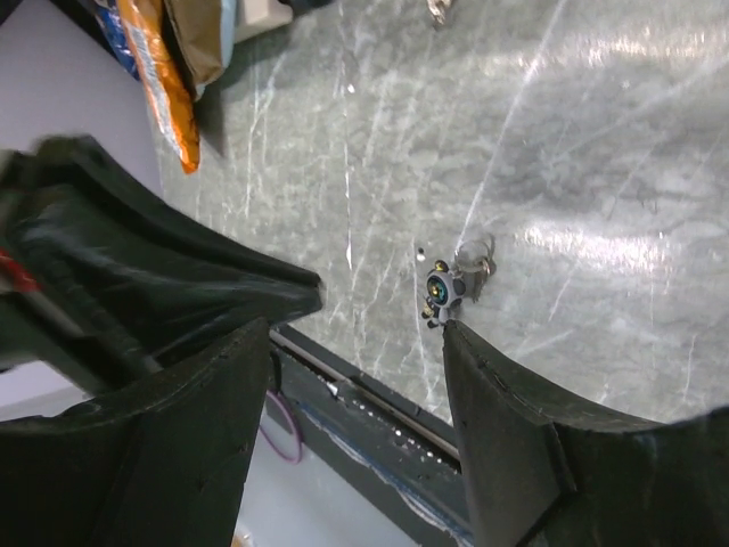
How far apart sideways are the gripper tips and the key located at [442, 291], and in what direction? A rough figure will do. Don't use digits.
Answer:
fifty-one millimetres right
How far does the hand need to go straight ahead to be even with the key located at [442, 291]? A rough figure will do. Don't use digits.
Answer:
one hundred one millimetres
